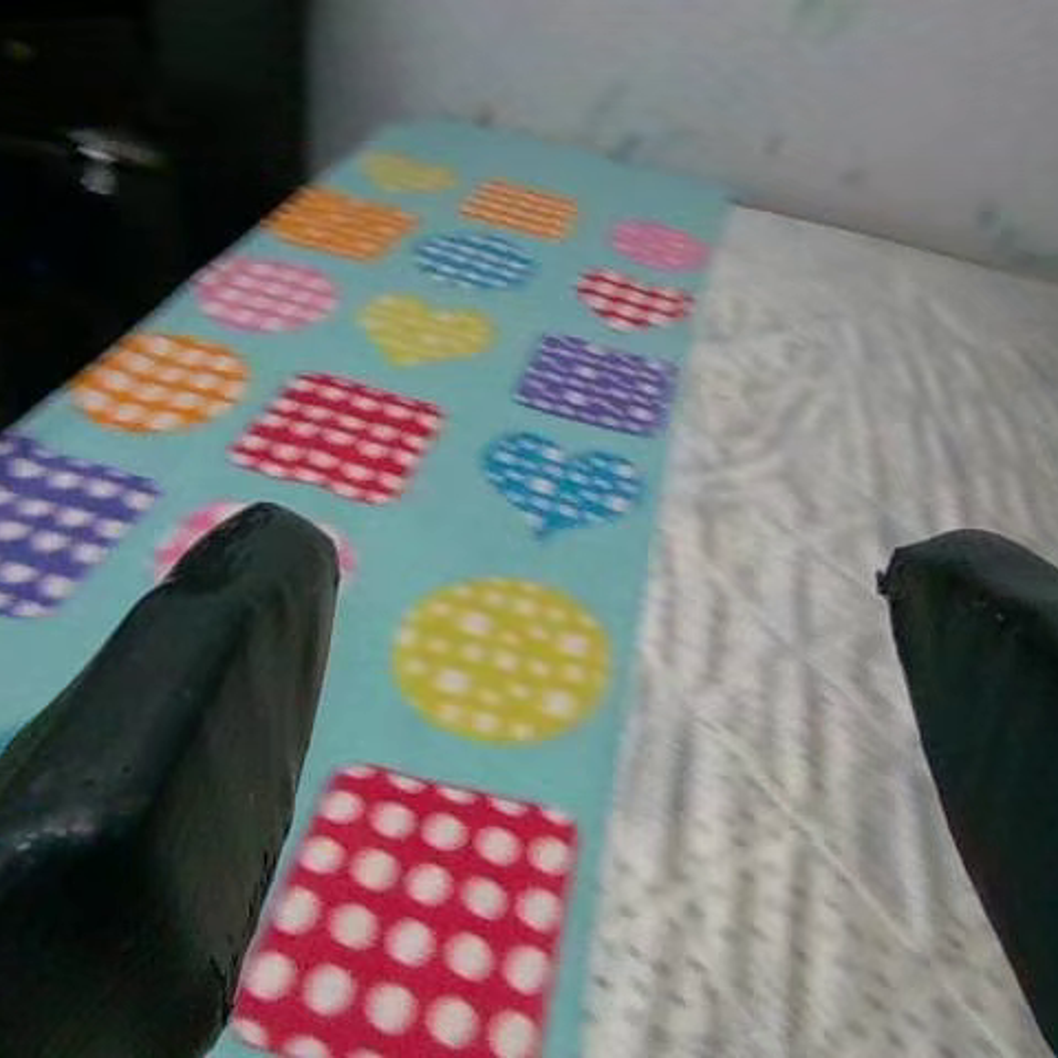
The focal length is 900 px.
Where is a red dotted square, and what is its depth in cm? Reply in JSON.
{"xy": [338, 435], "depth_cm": 69.9}
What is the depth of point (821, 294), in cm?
105.0
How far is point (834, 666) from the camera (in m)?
0.591
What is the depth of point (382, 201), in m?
1.023
